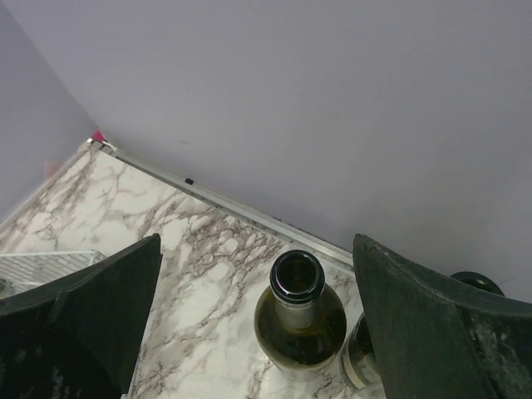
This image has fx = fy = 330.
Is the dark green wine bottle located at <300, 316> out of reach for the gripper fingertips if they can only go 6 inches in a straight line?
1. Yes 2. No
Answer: 2
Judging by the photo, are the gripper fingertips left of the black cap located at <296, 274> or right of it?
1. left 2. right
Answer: 1
